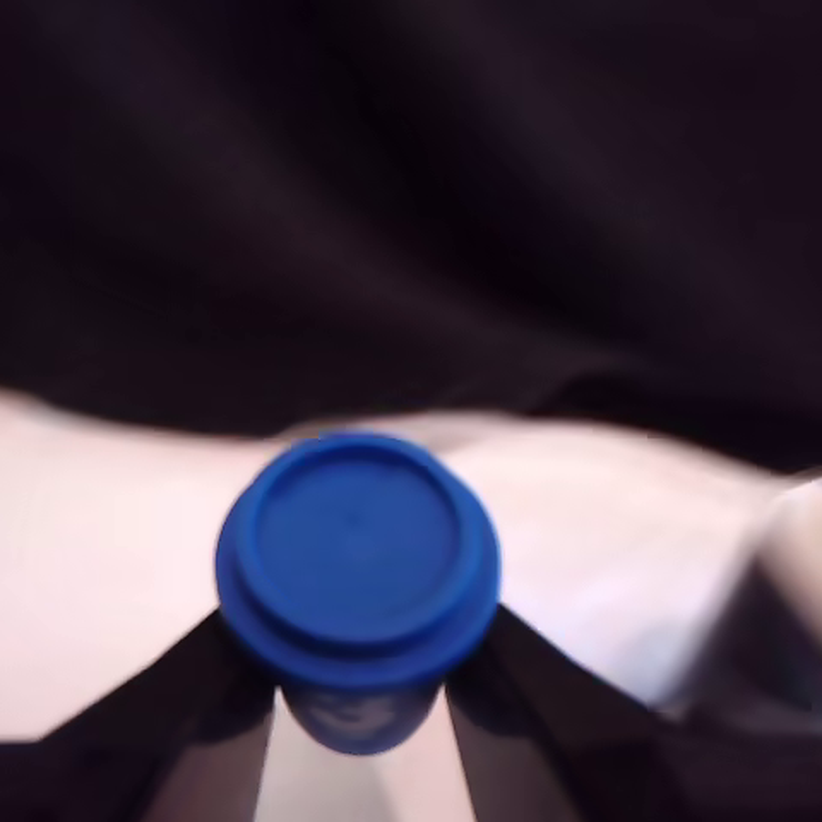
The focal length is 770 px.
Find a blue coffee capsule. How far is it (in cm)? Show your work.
Location: (358, 564)
Edges: (273, 673), (452, 471)
Span in the image = √((452 − 273)² + (673 − 471)²) = 270 px
True span ≈ 3.1 cm
Depth = focal length × true span ÷ span in the image = 770 × 3.1 ÷ 270 = 8.8 cm
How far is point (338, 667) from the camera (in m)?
0.081
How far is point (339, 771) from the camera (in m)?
0.184
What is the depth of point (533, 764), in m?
0.081
